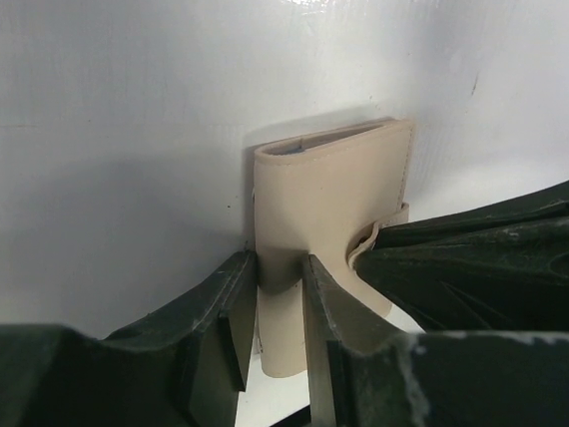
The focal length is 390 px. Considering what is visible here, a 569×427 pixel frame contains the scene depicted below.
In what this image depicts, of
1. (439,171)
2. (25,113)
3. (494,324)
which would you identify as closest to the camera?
(25,113)

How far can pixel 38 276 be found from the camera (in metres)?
0.110

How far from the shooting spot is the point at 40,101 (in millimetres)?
93

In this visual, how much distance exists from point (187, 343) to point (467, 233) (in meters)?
0.107

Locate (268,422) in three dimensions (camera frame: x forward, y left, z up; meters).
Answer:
(0.218, 0.009, -0.117)

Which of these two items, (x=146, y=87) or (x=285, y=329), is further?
(x=285, y=329)

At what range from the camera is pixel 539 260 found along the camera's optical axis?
0.110m

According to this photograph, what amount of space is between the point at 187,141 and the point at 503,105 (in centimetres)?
19.5

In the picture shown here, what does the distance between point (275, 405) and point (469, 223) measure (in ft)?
0.477

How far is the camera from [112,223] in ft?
0.382

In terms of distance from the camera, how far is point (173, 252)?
0.133 metres

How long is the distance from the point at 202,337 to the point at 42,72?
72mm

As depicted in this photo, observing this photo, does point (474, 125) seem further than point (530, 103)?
No

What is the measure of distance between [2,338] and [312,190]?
4.53 inches

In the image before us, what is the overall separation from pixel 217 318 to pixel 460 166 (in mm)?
189

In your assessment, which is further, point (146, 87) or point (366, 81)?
point (366, 81)

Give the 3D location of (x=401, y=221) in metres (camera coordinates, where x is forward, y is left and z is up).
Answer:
(0.183, -0.055, -0.004)

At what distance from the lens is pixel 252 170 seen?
0.138m

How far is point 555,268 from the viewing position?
105 millimetres

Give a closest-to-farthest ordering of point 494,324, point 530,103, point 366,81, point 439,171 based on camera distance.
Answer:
1. point 494,324
2. point 366,81
3. point 439,171
4. point 530,103

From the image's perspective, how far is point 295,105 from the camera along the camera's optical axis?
5.44 inches

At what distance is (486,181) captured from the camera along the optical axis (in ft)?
0.829

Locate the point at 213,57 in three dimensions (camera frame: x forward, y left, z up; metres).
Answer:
(0.113, 0.021, 0.046)
